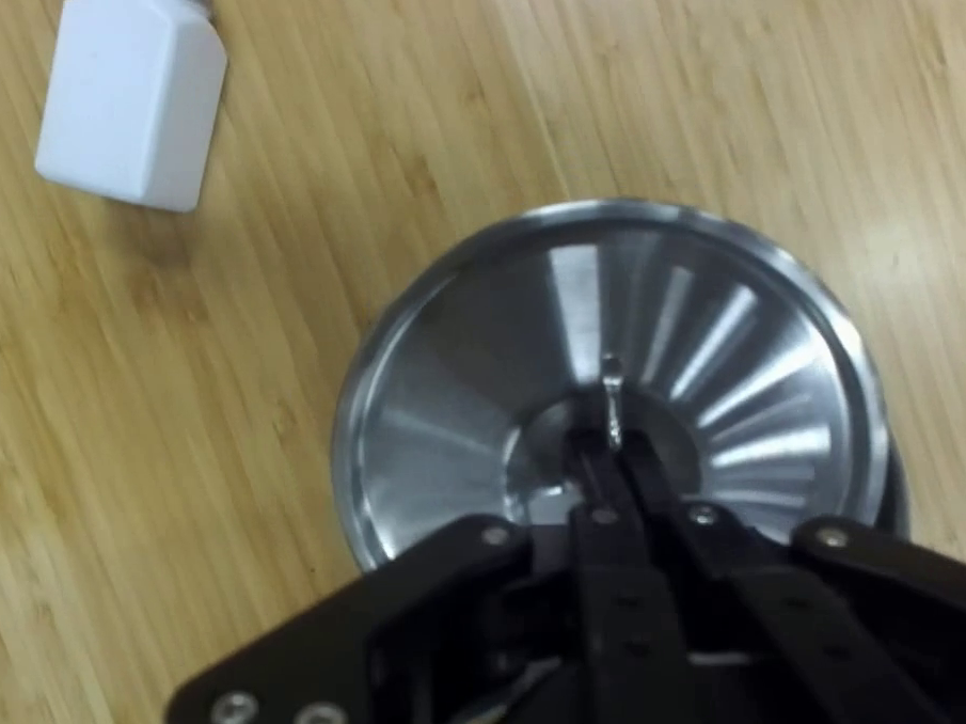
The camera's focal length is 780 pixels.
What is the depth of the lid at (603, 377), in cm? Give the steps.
Actual span ≈ 11.7 cm
Endpoints: (342, 393), (872, 362)
Span in the image = √((872 - 342)² + (393 - 362)²) = 531 px
Distance = focal length × actual span / span in the image = 780 × 11.7 / 531 = 17.2 cm
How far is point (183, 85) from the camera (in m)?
0.23
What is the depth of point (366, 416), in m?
0.18
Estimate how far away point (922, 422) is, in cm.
23.5
